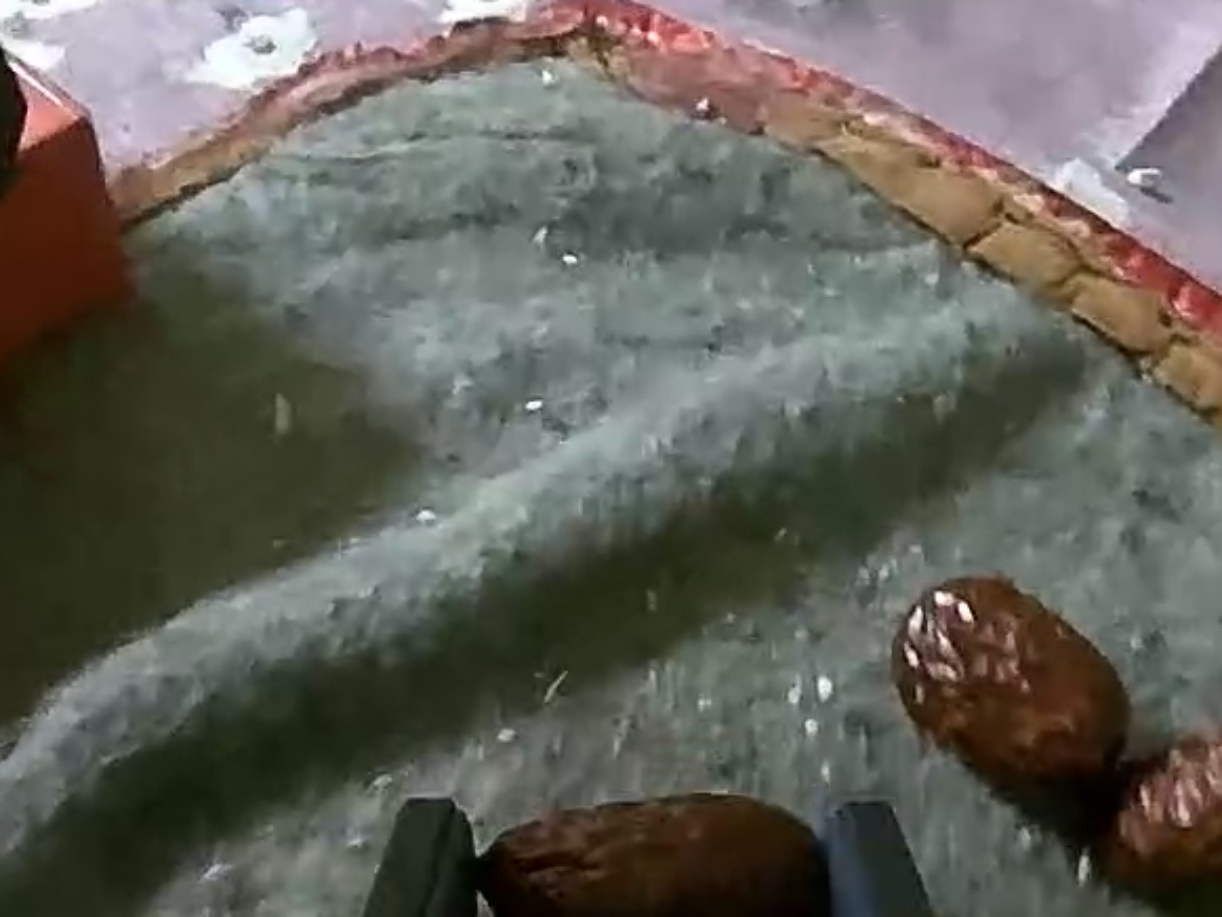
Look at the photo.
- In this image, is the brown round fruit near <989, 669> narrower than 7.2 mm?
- No.
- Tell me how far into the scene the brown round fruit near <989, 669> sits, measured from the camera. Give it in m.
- 0.130 m.
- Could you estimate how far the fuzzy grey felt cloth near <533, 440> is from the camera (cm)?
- 16.2 cm.
